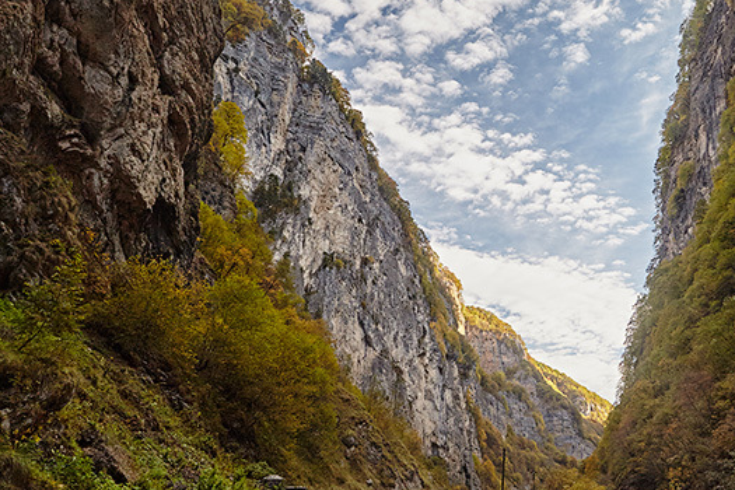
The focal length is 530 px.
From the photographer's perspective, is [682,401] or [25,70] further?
[682,401]

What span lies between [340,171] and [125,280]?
53663mm

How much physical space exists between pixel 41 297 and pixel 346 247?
61107mm

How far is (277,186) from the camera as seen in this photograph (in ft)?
202

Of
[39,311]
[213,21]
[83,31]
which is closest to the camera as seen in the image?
[39,311]

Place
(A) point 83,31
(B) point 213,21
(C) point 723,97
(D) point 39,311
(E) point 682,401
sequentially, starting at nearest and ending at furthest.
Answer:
(D) point 39,311 → (A) point 83,31 → (E) point 682,401 → (B) point 213,21 → (C) point 723,97

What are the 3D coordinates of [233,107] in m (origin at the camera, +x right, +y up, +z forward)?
(-11.28, 12.63, 48.66)

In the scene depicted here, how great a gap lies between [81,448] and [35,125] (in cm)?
1142

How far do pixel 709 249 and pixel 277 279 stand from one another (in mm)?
35526

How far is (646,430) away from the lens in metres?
29.5

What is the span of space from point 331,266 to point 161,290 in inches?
1877

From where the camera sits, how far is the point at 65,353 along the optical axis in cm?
1457

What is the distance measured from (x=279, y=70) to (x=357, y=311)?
32330 millimetres

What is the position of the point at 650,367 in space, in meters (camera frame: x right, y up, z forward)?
(22.53, -9.60, 39.89)

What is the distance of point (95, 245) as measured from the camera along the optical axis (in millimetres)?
21144

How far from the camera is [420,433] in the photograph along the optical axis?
8232 cm

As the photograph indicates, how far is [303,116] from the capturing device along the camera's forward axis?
69.2m

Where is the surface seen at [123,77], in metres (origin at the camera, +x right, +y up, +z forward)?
(-9.51, 7.03, 23.03)

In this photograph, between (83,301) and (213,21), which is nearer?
(83,301)

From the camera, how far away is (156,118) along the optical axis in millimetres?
25475

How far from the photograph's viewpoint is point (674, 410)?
2676 centimetres

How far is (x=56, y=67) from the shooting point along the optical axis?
67.2 ft

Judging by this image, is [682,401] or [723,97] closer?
[682,401]
